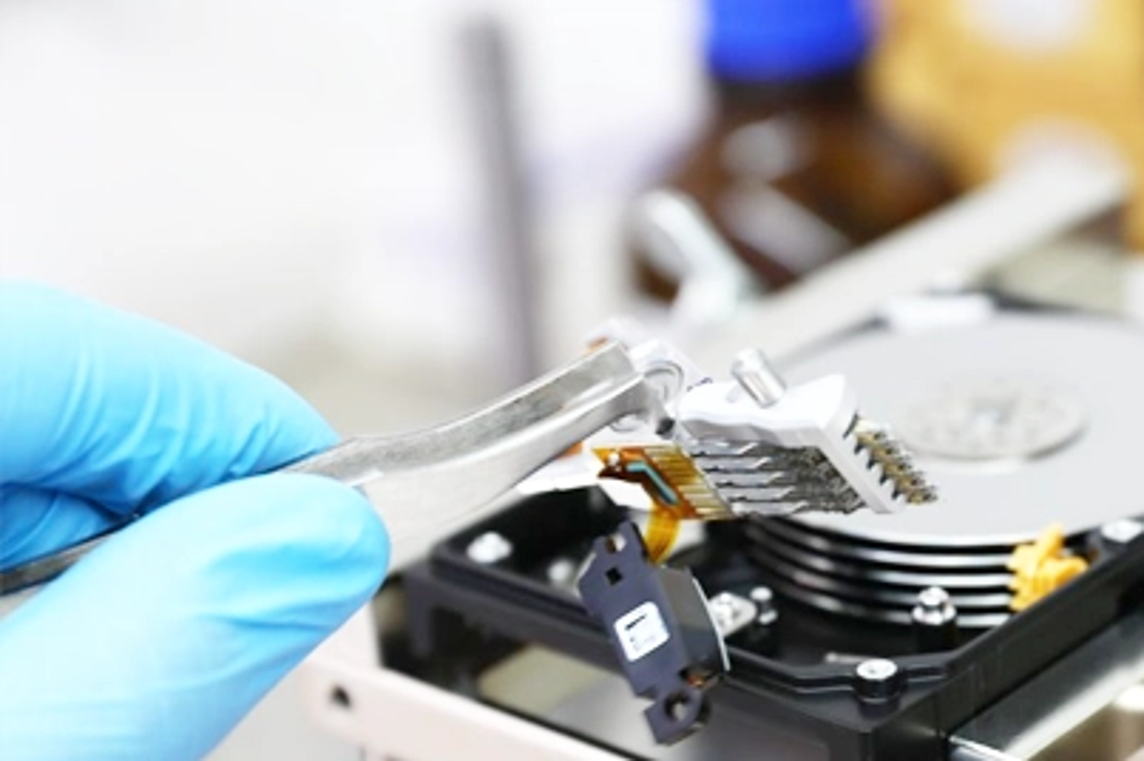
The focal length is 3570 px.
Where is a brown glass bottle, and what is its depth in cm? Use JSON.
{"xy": [801, 174], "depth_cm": 105.3}
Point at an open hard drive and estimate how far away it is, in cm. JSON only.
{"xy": [966, 569], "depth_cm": 59.2}
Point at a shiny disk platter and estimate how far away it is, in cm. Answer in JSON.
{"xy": [1009, 450], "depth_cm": 62.1}
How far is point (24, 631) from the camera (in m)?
0.546
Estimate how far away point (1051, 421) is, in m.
0.630
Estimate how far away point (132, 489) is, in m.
0.594
